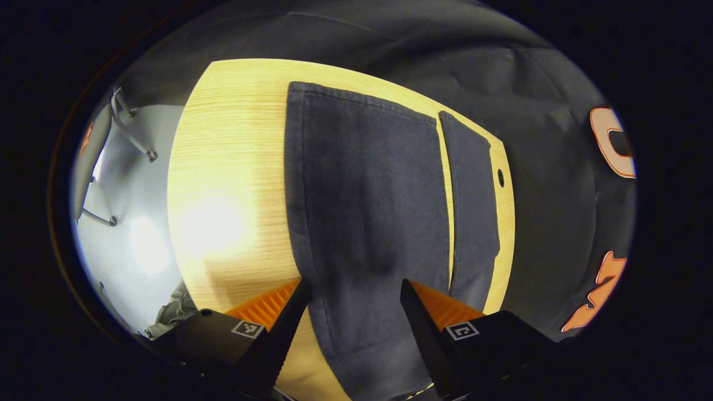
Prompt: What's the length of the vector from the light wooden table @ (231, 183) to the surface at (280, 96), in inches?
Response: Roughly 4.3 in.

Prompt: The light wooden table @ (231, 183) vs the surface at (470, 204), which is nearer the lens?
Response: The light wooden table @ (231, 183), I think.

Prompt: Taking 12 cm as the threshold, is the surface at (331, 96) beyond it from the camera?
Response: yes

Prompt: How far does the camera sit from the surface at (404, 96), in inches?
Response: The camera is 9.6 in from the surface at (404, 96).

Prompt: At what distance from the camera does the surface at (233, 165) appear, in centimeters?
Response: I'd estimate 12.9 cm.

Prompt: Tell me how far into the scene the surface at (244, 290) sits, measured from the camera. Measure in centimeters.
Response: Roughly 12.3 cm.

